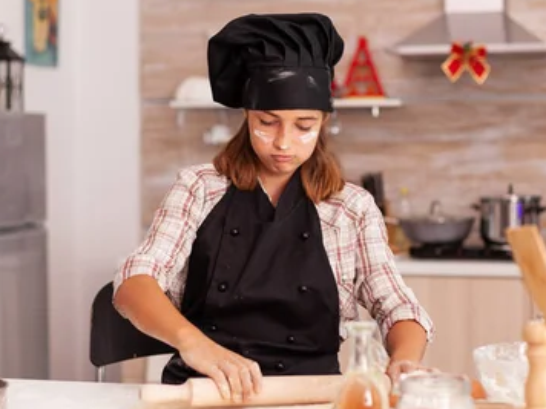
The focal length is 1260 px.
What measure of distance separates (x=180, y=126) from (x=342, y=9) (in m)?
0.84

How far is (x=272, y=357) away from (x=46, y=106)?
2827 millimetres

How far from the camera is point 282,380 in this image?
213 cm

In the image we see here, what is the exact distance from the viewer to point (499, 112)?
498 centimetres

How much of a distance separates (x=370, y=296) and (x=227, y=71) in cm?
55

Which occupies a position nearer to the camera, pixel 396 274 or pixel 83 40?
pixel 396 274

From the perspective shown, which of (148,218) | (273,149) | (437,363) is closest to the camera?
(273,149)

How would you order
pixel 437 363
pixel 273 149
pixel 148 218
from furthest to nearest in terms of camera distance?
1. pixel 148 218
2. pixel 437 363
3. pixel 273 149

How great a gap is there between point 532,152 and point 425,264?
750 millimetres

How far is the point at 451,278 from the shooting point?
4.51m

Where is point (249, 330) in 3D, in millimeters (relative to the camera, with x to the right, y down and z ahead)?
(-48, 254, 2553)

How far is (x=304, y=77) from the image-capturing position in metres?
2.43

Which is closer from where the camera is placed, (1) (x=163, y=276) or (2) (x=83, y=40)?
(1) (x=163, y=276)

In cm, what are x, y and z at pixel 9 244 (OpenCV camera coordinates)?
(-91, 14, 439)

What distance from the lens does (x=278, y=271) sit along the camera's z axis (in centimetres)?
256

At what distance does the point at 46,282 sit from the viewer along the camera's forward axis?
4695 mm

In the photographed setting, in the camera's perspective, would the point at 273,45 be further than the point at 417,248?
No

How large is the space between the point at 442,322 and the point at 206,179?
2.05m

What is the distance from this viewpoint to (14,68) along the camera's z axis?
4.66m

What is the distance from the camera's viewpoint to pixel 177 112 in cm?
528

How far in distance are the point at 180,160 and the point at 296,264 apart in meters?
2.78

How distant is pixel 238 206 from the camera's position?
8.58 ft

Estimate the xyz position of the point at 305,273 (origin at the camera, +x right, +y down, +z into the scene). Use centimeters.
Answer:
(7, 14, 256)
